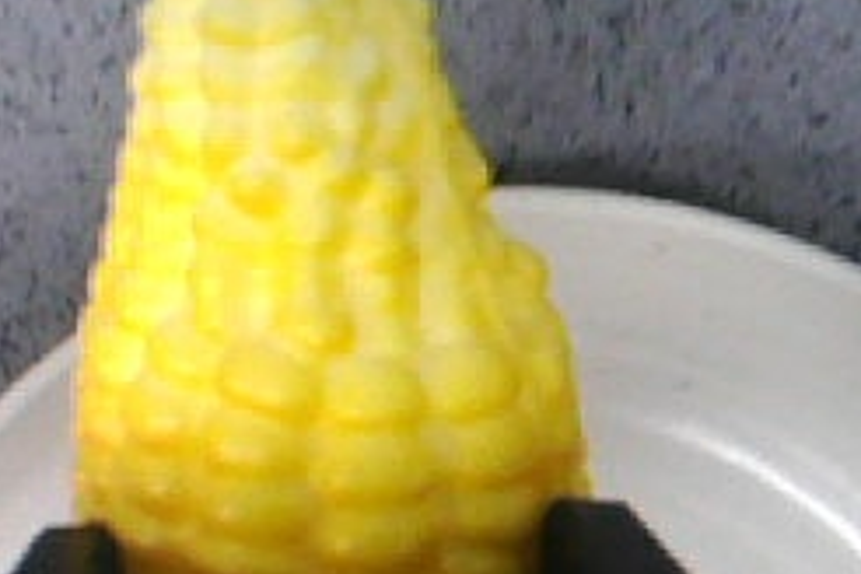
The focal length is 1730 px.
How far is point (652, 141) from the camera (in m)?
0.261
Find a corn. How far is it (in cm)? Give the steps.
Pixel: (330, 418)
Edge pixels: (78, 460), (582, 454)
Apparent size = √((582 - 78)² + (460 - 454)²) = 504 px
Physical size ≈ 3.3 cm
Depth = focal length × physical size / apparent size = 1730 × 3.3 / 504 = 11.3 cm
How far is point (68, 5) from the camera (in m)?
0.269
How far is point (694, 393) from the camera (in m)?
0.243
